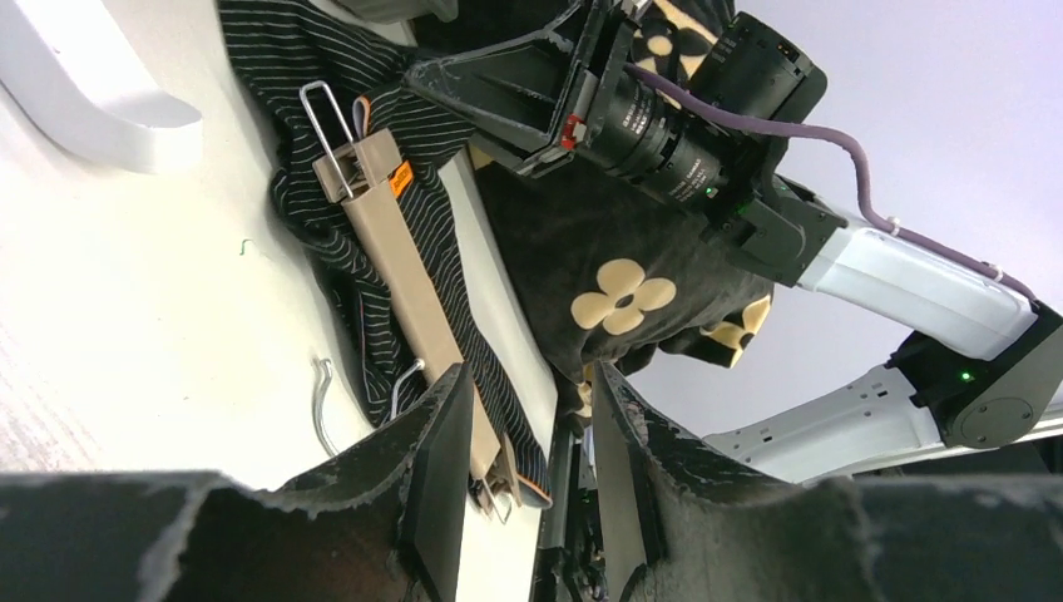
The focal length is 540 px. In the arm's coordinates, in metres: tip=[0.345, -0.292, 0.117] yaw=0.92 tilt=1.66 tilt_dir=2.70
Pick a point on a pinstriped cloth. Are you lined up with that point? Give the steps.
Pinstriped cloth: at (293, 47)
Spot straight below the gripper: (218, 467)
Offset right in the image ≈ -0.087 m (measured in the arm's xy plane; from this camera angle, the point appears right of the landing spot)
Offset up in the image ≈ 0.172 m
Image right, in the arm's axes = (cos(yaw), sin(yaw)) = (cos(0.92), sin(0.92)) = (0.606, 0.796)
Image up, in the arm's axes = (-sin(yaw), cos(yaw)) = (-0.796, 0.606)
Move = offset right · image right + offset up · image up = -0.087 · (0.606, 0.796) + 0.172 · (-0.796, 0.606) = (-0.190, 0.035) m
Goal = tip + move = (0.345, -0.292) + (-0.190, 0.035) = (0.155, -0.257) m
Length of the move = √((-0.190)² + 0.035²) = 0.193 m
Lined up (within 0.02 m)? 0.193 ≥ 0.02, so no
